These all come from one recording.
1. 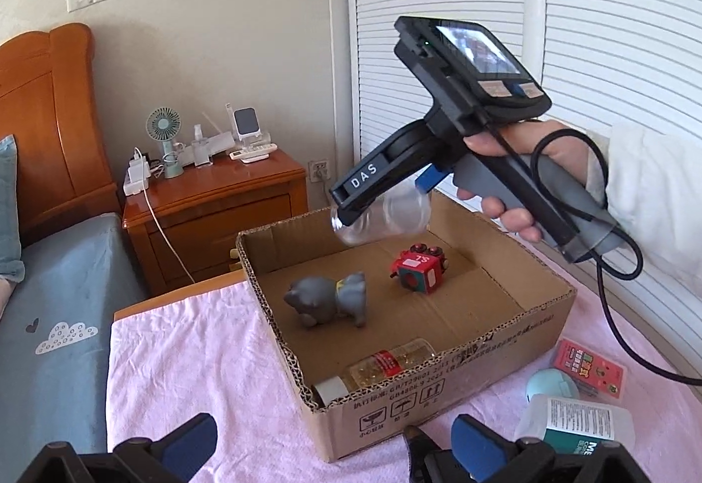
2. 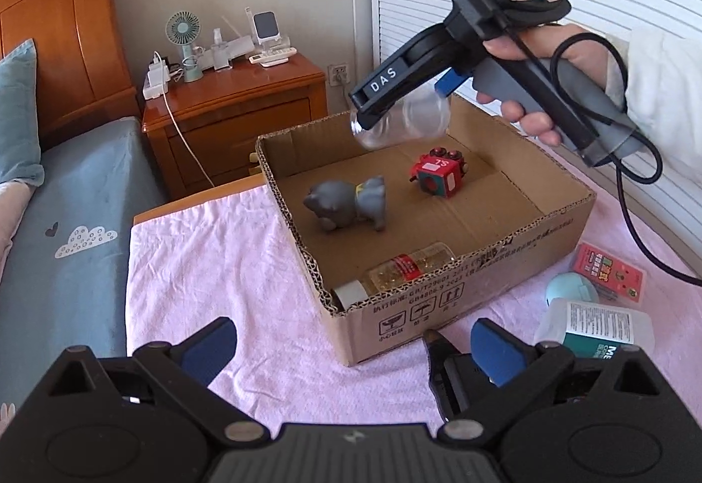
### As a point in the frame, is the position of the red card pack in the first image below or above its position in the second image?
below

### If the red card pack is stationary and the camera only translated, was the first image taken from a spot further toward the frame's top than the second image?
yes

